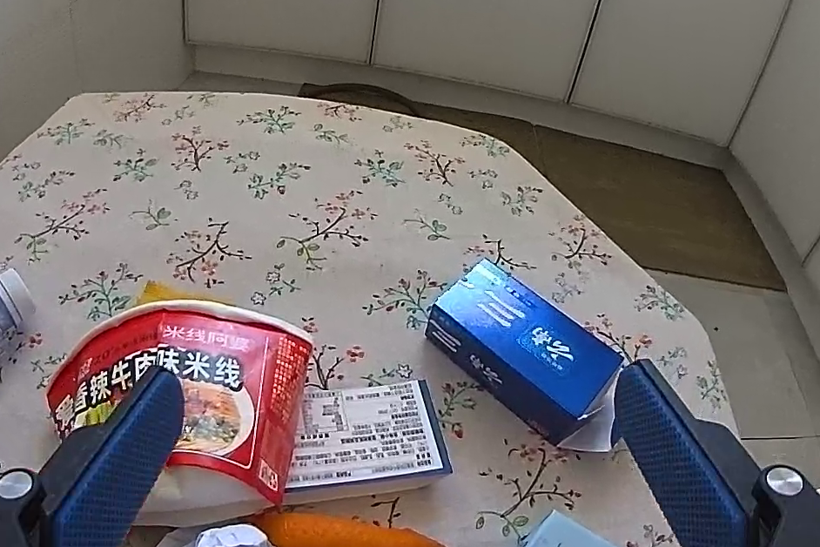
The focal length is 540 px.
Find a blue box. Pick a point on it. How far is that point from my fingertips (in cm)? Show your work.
Where the fingertips would meet: pixel (404, 370), depth ≈ 12.9 cm
Blue box: pixel (494, 327), depth ≈ 28.4 cm
Ahead = object depth - fingertip depth = 28.4 - 12.9 = 15.5 cm
Right of the fingertips ≈ 5.0 cm
Down from the fingertips ≈ 2.1 cm
Straight-line distance = √(ahead² + right² + down²) = √(15.5² + 5.0² + 2.1²) = 16.4 cm
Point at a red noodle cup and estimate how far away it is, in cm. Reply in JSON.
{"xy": [238, 362], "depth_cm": 21.9}
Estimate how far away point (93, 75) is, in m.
0.720
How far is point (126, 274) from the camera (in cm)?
31.8
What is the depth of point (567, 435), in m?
0.263
